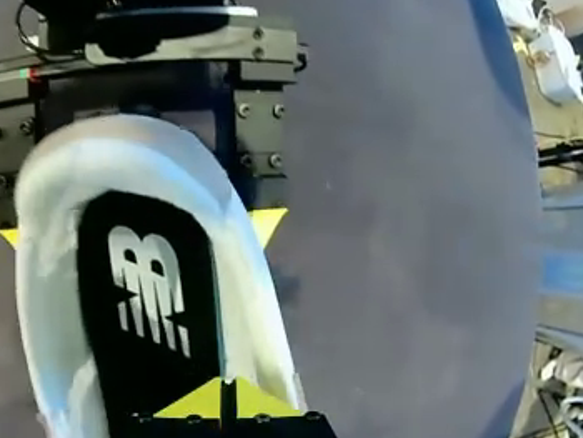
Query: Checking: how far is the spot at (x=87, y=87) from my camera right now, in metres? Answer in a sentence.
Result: In camera coordinates, the spot at (x=87, y=87) has a depth of 0.164 m.
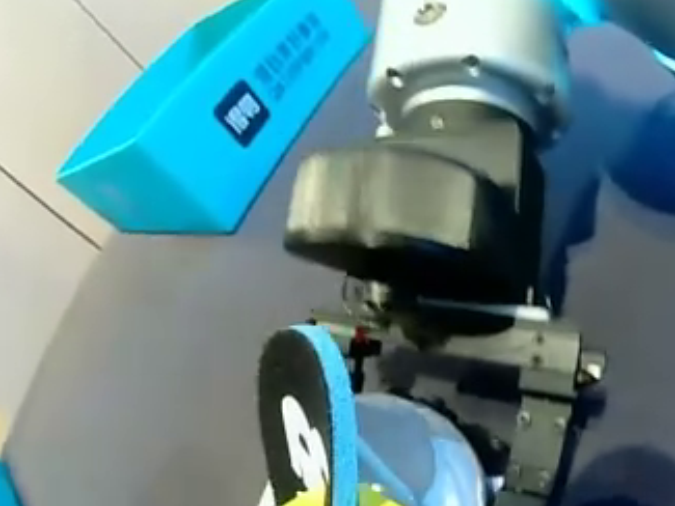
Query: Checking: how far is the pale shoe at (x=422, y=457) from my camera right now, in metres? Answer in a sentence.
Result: In camera coordinates, the pale shoe at (x=422, y=457) has a depth of 0.122 m.
